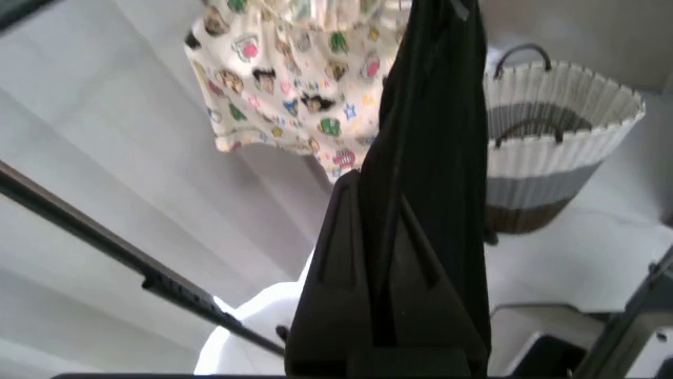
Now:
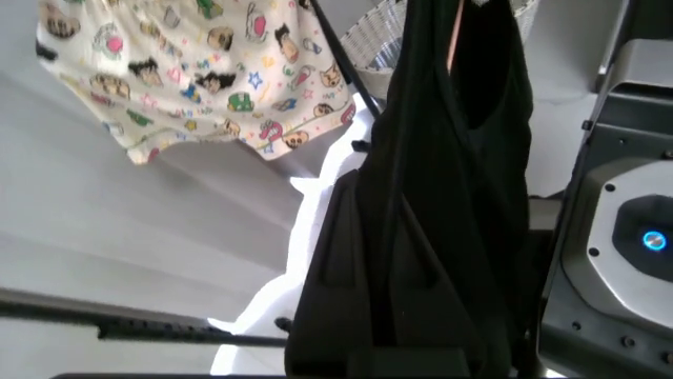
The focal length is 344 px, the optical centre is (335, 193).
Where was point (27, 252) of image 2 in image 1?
[107, 189]
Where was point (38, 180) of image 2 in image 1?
[139, 133]
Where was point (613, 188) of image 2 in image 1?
[665, 339]
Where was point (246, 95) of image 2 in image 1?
[337, 122]
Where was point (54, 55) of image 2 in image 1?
[197, 44]
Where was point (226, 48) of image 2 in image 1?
[337, 79]
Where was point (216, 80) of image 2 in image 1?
[317, 102]
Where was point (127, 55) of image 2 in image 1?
[256, 61]
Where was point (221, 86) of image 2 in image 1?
[319, 108]
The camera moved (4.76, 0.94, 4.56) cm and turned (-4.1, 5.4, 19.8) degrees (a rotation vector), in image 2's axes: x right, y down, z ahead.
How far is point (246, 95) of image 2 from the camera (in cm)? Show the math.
Same point in image 1: (337, 122)
Lens distortion: small
Corrected for the turn = (337, 122) rotated by (4.1, -5.4, -19.8) degrees = (276, 105)
Parallax in x = 276 - 246 = 30 px
Pixels from centre = 276 - 335 = -59 px
Depth = (focal length * move right - pixels from centre * move ahead) / parallax = (344 * 4.76 - (-59) * 4.56) / 30 = (1637.44 - (-269.04)) / 30 = 1906.48 / 30 = 63.5 cm
